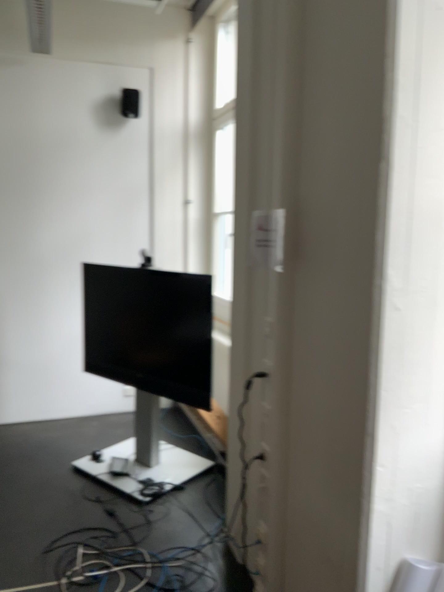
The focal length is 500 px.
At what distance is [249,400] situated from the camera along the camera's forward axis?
8.09 feet

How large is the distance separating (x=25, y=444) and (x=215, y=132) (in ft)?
10.0

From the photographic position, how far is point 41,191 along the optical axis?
13.5 ft

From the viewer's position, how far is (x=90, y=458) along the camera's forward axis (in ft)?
11.9

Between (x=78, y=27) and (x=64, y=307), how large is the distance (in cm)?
229

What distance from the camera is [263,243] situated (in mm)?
2203

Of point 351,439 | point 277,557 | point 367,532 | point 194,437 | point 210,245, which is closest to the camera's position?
point 367,532

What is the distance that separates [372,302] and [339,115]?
65 cm

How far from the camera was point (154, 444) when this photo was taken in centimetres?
364

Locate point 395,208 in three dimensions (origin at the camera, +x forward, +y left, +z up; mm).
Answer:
(1381, -483, 226)

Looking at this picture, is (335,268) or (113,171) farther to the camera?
(113,171)

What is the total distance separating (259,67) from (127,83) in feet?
7.46

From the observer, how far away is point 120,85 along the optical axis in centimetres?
420

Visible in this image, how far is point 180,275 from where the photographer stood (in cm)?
318

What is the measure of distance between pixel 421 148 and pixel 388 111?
13 centimetres

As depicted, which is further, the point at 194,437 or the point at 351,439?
the point at 194,437

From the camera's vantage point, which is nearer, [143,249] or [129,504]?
[129,504]

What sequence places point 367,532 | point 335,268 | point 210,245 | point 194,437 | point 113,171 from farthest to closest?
point 210,245 > point 113,171 > point 194,437 > point 335,268 > point 367,532

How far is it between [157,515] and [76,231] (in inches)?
95.2

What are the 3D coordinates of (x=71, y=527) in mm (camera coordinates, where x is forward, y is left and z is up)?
(2732, 819, -1304)

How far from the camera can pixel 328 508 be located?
1761 mm

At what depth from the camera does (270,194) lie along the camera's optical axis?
222 cm

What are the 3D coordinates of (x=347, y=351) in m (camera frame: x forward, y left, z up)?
(1.62, -0.41, -0.20)
